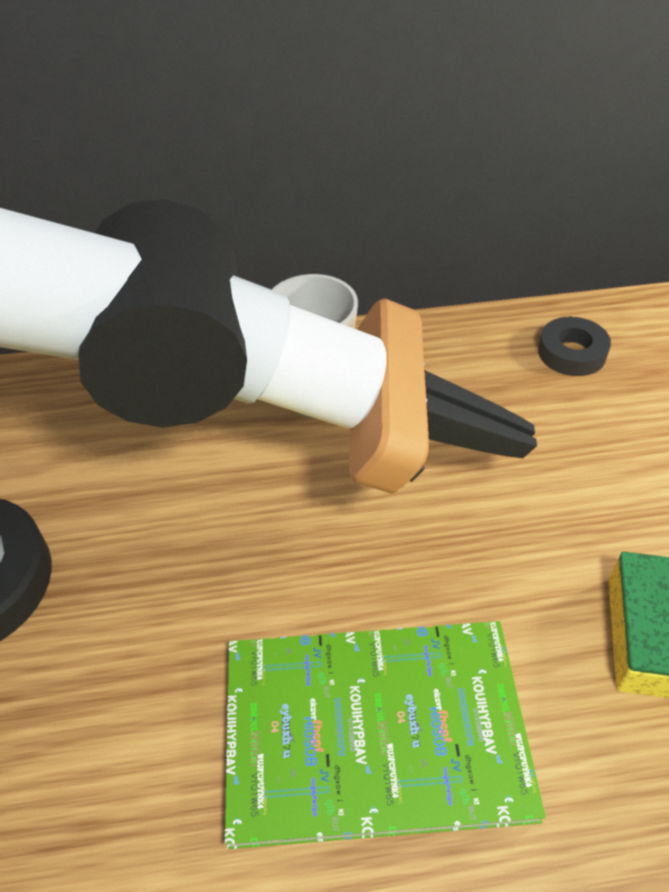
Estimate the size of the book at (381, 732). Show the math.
Actual span: about 19.6 cm
Edges: (227, 745), (522, 721)
Span in pixels = sqrt((522 - 227)^2 + (745 - 721)^2) = 296 px
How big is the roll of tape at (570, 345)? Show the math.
Actual span: about 6.5 cm
Edges: (540, 338), (607, 354)
Span in pixels = sqrt((607 - 540)^2 + (354 - 338)^2) = 69 px
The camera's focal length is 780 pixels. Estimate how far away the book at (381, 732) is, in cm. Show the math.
Depth = focal length * actual span / span in pixels = 780 * 19.6 / 296 = 51.6 cm
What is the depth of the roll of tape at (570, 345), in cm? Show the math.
Depth = focal length * actual span / span in pixels = 780 * 6.5 / 69 = 73.5 cm
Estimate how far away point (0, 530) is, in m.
0.598
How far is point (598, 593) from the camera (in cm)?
59.0
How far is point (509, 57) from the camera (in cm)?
85.1
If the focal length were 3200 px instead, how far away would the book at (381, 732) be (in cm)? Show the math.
Depth = focal length * actual span / span in pixels = 3200 * 19.6 / 296 = 211.9 cm
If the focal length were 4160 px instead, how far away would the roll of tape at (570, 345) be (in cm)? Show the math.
Depth = focal length * actual span / span in pixels = 4160 * 6.5 / 69 = 391.9 cm
